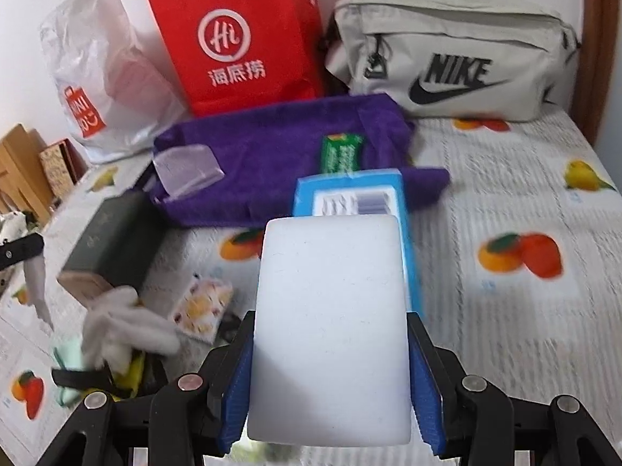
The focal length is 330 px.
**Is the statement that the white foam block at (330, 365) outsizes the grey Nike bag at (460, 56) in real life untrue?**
Yes.

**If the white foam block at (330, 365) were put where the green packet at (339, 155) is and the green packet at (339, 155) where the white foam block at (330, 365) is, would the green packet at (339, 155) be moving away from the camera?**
No.

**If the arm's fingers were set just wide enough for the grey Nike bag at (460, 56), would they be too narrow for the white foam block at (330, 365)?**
No.

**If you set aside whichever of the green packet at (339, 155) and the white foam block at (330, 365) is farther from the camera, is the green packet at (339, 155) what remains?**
No.

